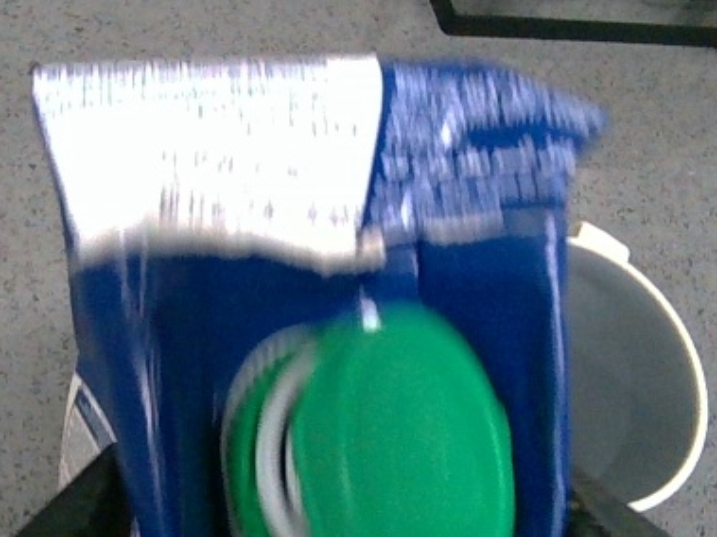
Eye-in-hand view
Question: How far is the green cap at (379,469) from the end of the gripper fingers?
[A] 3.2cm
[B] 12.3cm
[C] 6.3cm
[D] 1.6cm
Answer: A

